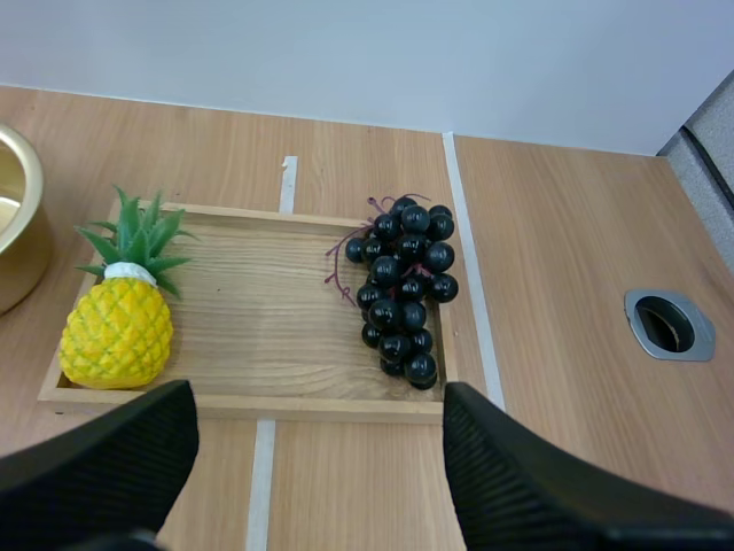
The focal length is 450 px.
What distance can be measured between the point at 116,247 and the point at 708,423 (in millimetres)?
452

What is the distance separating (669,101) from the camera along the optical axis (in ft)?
1.504

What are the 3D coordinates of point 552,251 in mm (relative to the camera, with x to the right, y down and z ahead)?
(171, -26, 416)

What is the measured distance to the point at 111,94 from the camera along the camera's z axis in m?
0.434

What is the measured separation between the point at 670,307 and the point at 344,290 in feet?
0.981

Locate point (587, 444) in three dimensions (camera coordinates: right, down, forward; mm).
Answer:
(159, 120, 322)

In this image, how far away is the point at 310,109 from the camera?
455 millimetres

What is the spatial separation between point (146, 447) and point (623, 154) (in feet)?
1.881

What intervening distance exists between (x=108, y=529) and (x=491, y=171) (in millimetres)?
449

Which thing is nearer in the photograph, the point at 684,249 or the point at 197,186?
the point at 197,186

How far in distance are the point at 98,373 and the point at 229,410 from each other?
0.078 meters

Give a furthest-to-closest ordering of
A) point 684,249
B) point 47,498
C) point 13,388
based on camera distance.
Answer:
point 684,249
point 13,388
point 47,498

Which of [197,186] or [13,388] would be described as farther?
[197,186]

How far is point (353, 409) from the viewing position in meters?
0.285

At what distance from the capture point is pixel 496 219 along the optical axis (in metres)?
0.426

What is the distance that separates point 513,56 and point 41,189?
1.303 feet

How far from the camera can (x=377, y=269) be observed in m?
0.304

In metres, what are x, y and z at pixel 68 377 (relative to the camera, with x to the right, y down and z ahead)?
(-0.171, 0.055, 0.250)

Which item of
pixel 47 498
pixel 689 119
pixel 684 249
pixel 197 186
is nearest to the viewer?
pixel 47 498

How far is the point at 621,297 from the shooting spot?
39.9 cm

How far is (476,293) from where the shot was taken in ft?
1.238

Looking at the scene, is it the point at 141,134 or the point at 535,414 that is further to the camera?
the point at 141,134

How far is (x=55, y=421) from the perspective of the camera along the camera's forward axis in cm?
27.7
